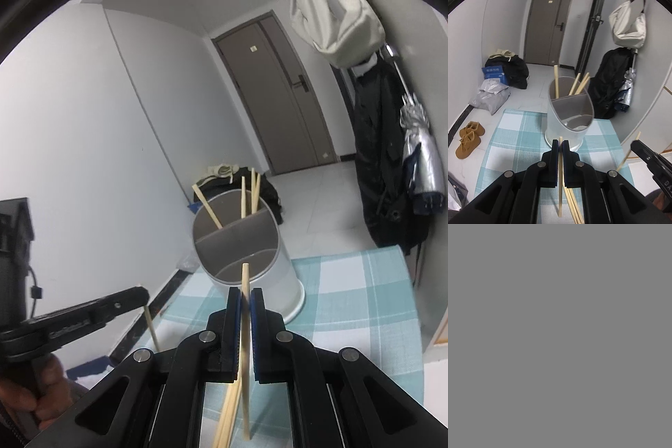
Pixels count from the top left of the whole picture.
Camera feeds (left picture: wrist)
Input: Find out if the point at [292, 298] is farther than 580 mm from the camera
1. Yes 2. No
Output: 2.
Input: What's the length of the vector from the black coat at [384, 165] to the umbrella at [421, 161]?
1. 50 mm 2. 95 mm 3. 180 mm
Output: 2.
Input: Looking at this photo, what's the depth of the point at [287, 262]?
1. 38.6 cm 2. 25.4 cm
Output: 2.
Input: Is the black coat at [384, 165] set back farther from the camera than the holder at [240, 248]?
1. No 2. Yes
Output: 2.
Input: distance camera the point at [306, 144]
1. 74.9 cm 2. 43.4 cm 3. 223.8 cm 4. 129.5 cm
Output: 3.
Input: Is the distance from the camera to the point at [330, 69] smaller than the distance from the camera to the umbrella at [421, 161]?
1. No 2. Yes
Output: 1.
